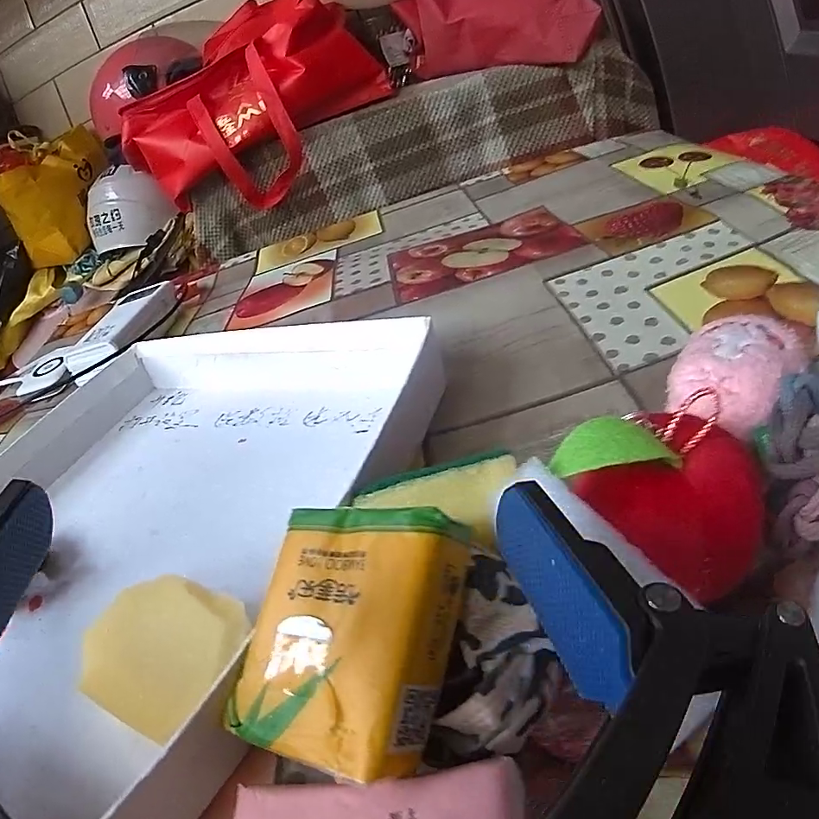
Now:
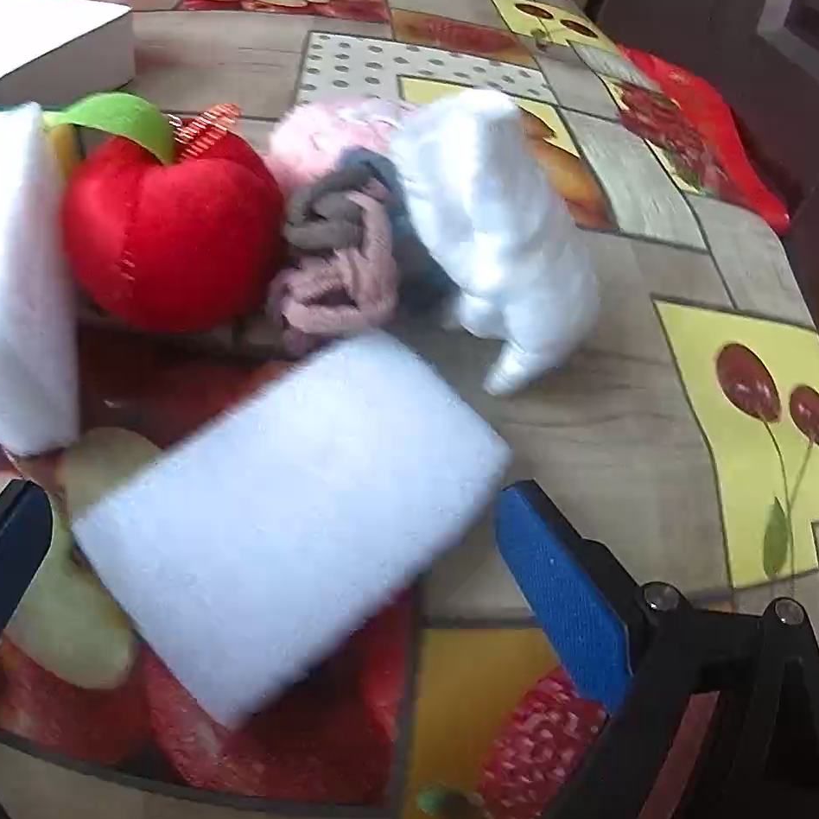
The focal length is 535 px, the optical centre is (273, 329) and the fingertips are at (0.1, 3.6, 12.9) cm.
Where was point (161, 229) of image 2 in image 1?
[726, 518]
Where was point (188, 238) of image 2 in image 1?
[739, 514]
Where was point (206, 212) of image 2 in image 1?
[742, 488]
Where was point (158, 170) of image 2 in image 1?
[686, 473]
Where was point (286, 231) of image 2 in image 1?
[780, 471]
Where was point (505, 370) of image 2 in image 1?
out of view
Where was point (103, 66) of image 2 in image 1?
[423, 387]
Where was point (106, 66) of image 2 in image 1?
[425, 385]
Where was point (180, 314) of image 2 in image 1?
[742, 576]
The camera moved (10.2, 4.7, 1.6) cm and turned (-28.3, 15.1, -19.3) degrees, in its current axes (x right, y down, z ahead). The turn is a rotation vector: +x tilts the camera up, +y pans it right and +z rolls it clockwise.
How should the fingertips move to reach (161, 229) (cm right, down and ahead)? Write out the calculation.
Same point in image 1: (726, 518)
Lens distortion: too large to triangulate
Estimated depth: about 12.3 cm
Right of the camera = (x - centre x) * depth / focal length = (161 - 273) * 12.3 / 535 = -2.6 cm
Down from the camera = (y - centre y) * depth / focal length = (229 - 329) * 12.3 / 535 = -2.3 cm
From the fingertips = (right, down, depth) - fingertips = (-2.6, -2.3, 12.3) - (0.1, 3.6, 12.9) = (-2.7, -5.9, -0.6) cm
Would the fingertips close on that exact spot? no
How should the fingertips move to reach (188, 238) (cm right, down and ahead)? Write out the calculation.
Same point in image 1: (739, 514)
Lens distortion: too large to triangulate
Estimated depth: about 12.5 cm
Right of the camera = (x - centre x) * depth / focal length = (188 - 273) * 12.5 / 535 = -2.0 cm
Down from the camera = (y - centre y) * depth / focal length = (238 - 329) * 12.5 / 535 = -2.1 cm
From the fingertips = (right, down, depth) - fingertips = (-2.0, -2.1, 12.5) - (0.1, 3.6, 12.9) = (-2.1, -5.7, -0.4) cm
Would the fingertips close on that exact spot? no
